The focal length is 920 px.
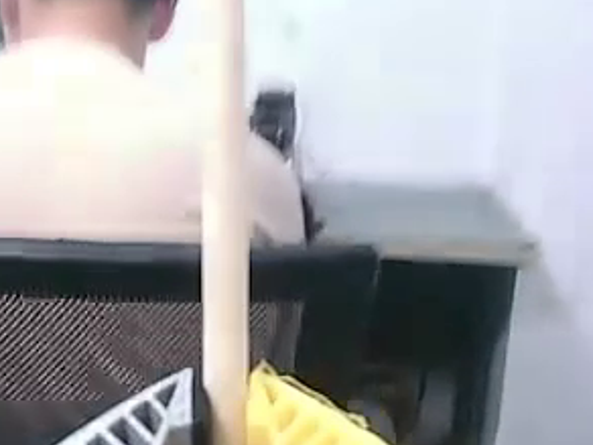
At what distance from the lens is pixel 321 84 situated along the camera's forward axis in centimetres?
187.8

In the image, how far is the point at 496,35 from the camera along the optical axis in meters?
1.808

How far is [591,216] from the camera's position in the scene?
1757mm

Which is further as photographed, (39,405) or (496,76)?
(496,76)

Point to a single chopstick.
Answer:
[224,155]

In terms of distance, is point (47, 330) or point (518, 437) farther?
point (518, 437)

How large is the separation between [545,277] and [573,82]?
1.215 ft

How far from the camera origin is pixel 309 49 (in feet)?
6.123

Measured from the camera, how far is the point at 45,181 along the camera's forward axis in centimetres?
69.3

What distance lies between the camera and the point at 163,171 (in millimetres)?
703

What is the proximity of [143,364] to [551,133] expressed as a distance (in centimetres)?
130.3

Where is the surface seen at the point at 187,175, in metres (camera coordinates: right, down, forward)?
(-0.084, -0.036, 0.707)

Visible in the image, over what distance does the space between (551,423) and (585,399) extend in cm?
8.3

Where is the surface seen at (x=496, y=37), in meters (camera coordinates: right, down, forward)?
(0.386, -0.358, 1.809)

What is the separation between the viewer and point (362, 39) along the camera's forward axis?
184.7 centimetres

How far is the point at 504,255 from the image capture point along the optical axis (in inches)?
63.40

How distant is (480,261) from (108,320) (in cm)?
110.8
